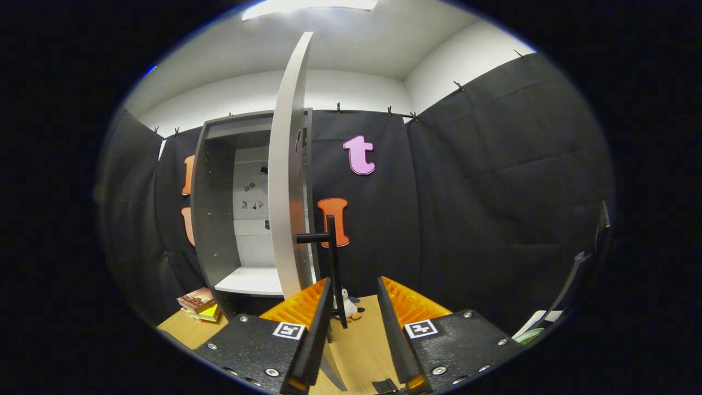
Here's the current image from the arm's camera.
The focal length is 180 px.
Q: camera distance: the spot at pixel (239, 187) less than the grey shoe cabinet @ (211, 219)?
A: no
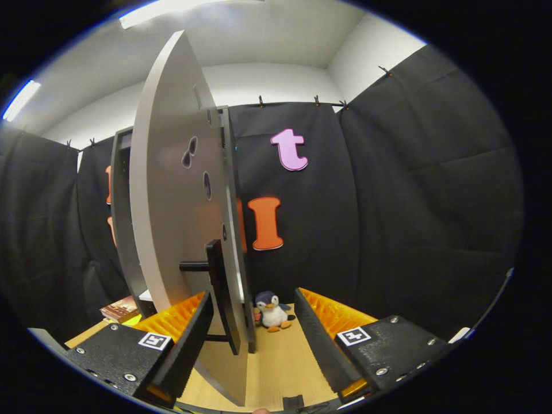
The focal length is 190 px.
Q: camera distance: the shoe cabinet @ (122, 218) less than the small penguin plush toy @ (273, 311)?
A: yes
